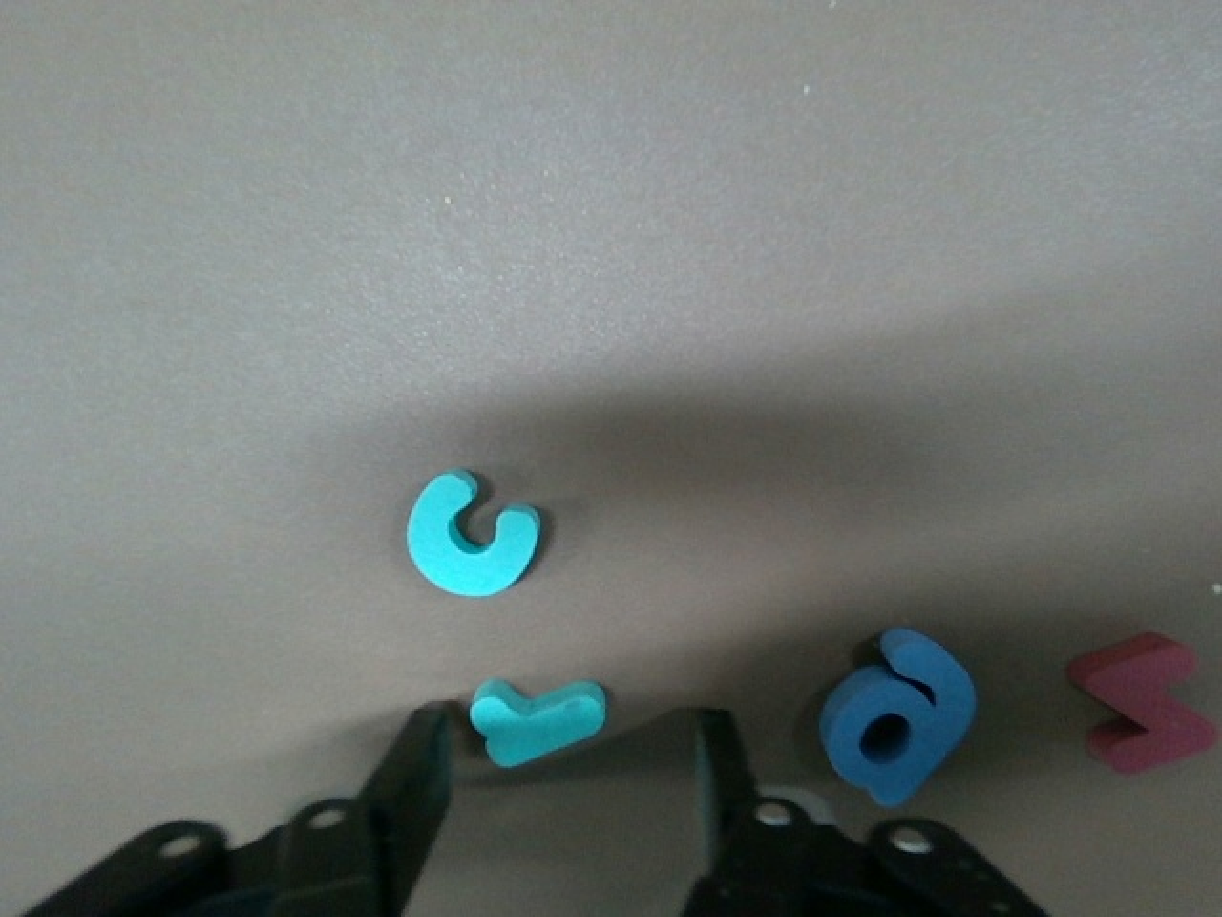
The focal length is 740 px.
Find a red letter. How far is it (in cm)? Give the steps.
Position in the image: (1144, 702)
Opposite edges: (1123, 641), (1161, 765)
Apparent size = √((1161 − 1123)² + (765 − 641)²) = 130 px
True size ≈ 2.6 cm
Depth = focal length × true size ÷ apparent size = 740 × 2.6 ÷ 130 = 14.8 cm
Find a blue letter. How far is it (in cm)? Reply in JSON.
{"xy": [898, 715], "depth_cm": 15.3}
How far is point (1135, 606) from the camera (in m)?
0.153
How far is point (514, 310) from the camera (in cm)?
14.5
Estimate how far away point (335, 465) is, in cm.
14.9
